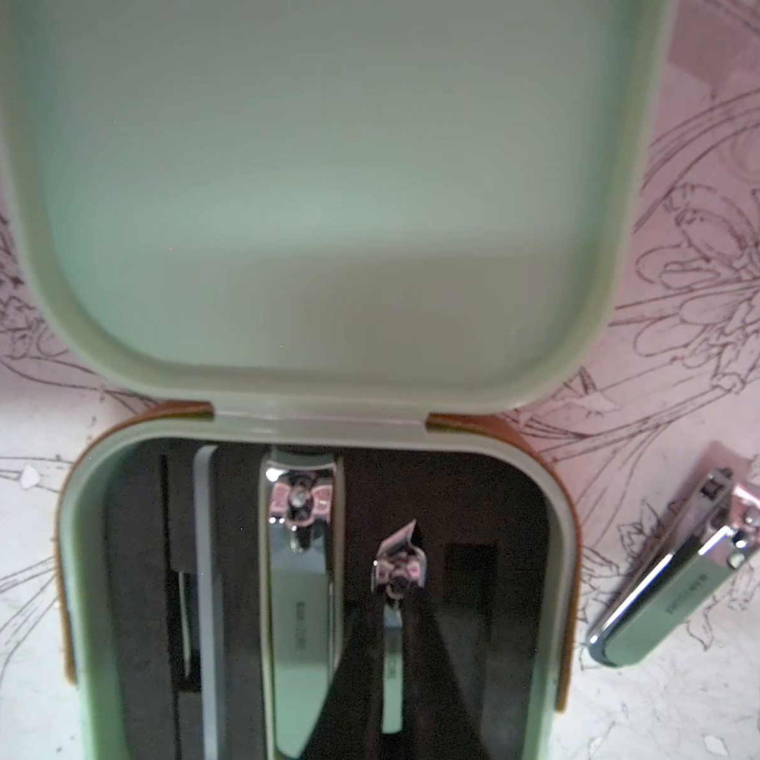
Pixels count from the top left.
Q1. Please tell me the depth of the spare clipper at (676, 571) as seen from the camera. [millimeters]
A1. About 101 mm from the camera.

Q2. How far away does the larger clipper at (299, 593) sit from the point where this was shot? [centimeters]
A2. Depth: 9.5 cm.

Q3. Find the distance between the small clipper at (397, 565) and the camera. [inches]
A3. About 3.8 in.

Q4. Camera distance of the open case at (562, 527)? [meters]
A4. The depth is 0.089 m.

